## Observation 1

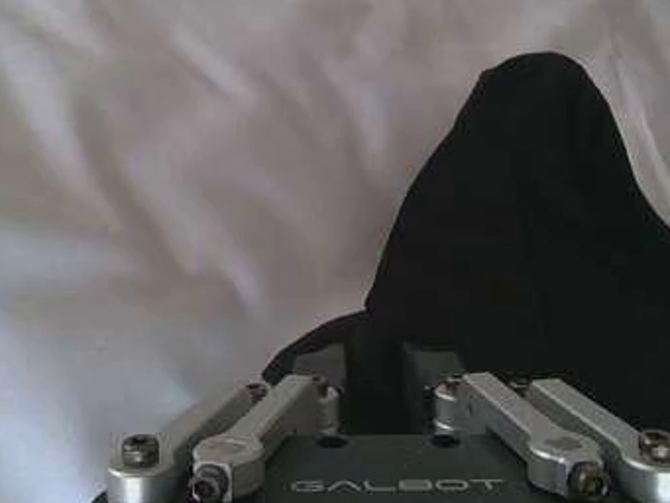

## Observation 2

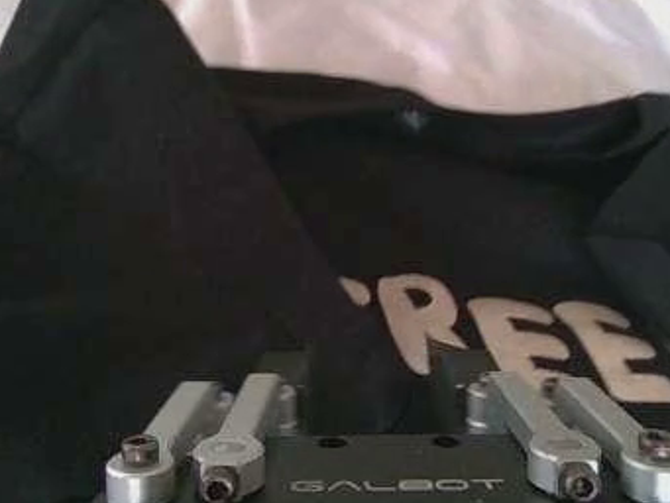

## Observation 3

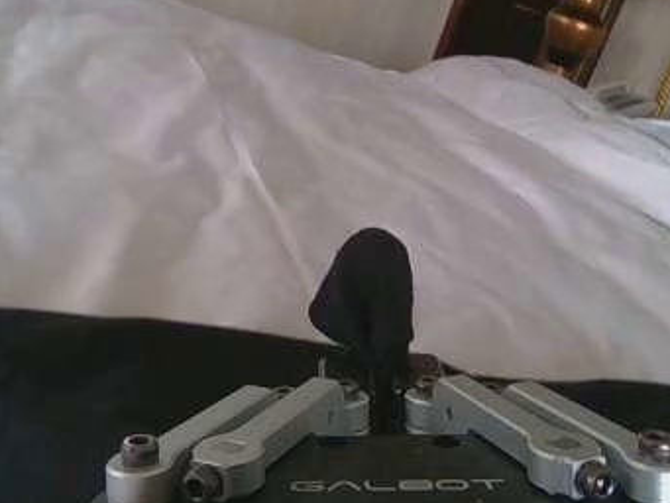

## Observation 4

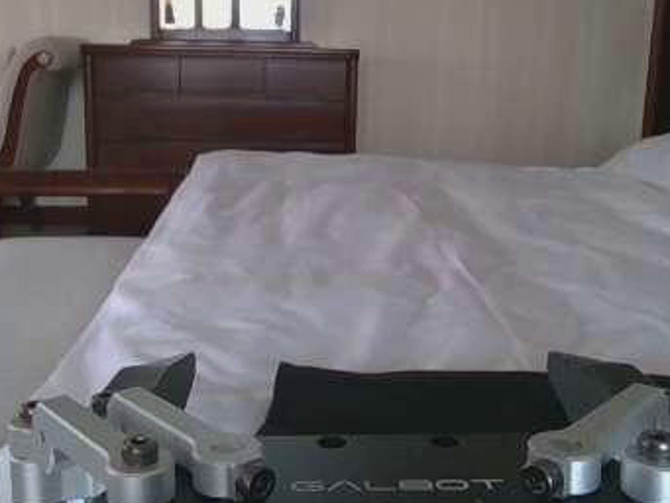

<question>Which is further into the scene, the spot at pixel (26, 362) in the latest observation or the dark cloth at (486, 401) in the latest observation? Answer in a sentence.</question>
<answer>It would be the spot at pixel (26, 362) in the latest observation.</answer>
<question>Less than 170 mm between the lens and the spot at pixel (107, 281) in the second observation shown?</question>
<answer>no</answer>
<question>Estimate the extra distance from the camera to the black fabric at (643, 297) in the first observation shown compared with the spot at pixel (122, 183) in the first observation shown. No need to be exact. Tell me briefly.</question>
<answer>The gap is 91 mm.</answer>
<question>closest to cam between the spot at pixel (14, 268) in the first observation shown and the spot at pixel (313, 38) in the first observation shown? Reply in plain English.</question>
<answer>Closer: the spot at pixel (14, 268) in the first observation shown</answer>
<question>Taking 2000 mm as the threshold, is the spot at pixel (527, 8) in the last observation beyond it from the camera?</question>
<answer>yes</answer>
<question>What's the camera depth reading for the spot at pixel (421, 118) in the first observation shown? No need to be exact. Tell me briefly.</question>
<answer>I'd estimate 390 mm.</answer>
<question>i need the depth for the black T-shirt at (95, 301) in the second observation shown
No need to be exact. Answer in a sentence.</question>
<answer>The camera is 249 mm from the black T-shirt at (95, 301) in the second observation shown.</answer>
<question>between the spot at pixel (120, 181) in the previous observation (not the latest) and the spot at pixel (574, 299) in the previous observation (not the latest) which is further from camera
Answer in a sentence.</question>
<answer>My answer is the spot at pixel (574, 299) in the previous observation (not the latest).</answer>
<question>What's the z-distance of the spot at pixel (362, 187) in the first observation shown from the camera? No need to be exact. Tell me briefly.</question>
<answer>Estimated at 329 mm.</answer>
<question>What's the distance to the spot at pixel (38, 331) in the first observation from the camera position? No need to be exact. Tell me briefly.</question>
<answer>202 mm, roughly.</answer>
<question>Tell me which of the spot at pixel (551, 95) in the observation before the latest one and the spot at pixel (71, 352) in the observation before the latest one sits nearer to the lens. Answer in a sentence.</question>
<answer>The spot at pixel (71, 352) in the observation before the latest one is the nearer one.</answer>
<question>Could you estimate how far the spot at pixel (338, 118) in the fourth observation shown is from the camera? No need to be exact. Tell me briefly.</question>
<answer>Close to 3330 mm.</answer>
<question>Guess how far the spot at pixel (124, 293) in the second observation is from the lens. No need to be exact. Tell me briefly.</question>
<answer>Approximately 254 mm.</answer>
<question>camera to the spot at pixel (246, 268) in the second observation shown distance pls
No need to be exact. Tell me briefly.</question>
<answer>269 mm from the camera.</answer>
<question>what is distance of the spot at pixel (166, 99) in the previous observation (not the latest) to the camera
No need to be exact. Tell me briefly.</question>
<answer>That's 807 mm.</answer>
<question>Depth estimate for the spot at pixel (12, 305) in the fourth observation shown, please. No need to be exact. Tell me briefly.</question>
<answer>It's 1312 mm away.</answer>
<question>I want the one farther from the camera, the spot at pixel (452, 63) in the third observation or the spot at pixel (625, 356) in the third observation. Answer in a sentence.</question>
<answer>The spot at pixel (452, 63) in the third observation is further.</answer>
